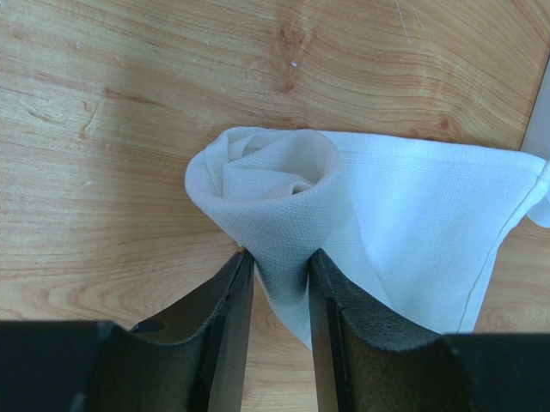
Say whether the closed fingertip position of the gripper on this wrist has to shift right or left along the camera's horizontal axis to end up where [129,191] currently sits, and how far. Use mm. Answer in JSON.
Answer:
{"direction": "left", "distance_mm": 58}

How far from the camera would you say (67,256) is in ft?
0.468

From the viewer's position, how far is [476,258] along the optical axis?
0.718ft

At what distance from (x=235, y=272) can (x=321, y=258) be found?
0.106 ft

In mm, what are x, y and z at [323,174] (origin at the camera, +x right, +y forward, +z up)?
(19, 148, 12)

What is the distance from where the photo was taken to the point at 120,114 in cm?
13.3

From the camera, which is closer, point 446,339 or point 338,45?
point 446,339

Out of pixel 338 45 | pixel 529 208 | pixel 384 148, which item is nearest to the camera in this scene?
pixel 338 45

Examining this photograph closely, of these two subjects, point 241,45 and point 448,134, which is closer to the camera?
point 241,45

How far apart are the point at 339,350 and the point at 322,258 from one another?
5.7cm

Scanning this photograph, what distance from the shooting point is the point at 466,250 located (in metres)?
0.213

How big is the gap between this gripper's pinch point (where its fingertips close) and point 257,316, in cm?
5.1

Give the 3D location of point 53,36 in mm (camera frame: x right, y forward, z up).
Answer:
(-70, 119, 54)

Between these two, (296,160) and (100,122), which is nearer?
(100,122)

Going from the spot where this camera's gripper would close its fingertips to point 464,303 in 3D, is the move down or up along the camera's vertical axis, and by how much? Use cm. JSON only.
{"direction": "down", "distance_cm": 4.2}

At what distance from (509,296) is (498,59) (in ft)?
0.545

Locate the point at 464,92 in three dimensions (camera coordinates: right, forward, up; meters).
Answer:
(0.095, 0.183, 0.057)

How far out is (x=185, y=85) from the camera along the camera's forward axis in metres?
0.137

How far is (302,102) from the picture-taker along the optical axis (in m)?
0.155

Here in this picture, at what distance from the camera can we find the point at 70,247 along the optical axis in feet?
0.466

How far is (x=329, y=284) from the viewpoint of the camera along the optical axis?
102 mm

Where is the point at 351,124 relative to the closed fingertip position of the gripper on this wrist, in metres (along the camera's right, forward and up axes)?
(0.032, 0.018, 0.057)

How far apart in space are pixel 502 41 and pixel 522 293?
7.10 inches

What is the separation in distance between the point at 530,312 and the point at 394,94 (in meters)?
0.220

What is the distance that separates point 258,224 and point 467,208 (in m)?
0.134

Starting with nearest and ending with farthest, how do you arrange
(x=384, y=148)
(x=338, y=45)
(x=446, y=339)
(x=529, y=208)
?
(x=446, y=339), (x=338, y=45), (x=384, y=148), (x=529, y=208)

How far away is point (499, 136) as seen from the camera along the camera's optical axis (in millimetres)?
202
